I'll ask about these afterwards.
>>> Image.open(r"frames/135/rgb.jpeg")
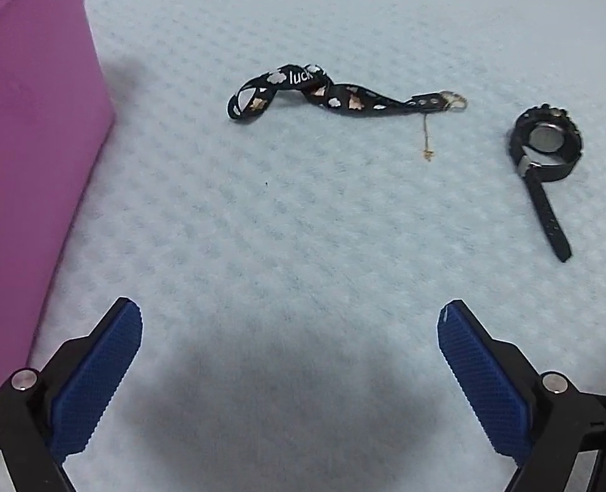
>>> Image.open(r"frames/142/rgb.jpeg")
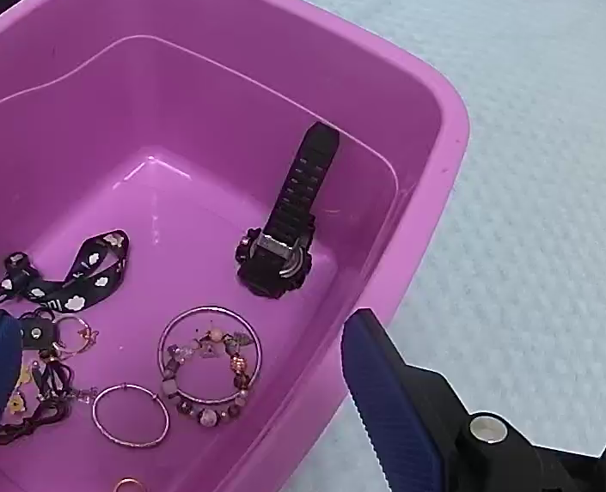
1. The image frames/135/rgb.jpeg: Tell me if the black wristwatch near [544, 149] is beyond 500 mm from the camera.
No.
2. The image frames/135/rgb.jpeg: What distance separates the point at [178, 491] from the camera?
I'd say 172 mm.
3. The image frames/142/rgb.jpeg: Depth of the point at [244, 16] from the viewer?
About 288 mm from the camera.
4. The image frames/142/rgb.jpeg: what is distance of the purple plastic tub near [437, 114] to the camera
Looks like 256 mm.
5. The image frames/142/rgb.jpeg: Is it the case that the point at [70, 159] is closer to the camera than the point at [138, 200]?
Yes.
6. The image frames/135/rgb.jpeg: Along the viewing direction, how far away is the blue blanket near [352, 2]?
The blue blanket near [352, 2] sits about 389 mm away.
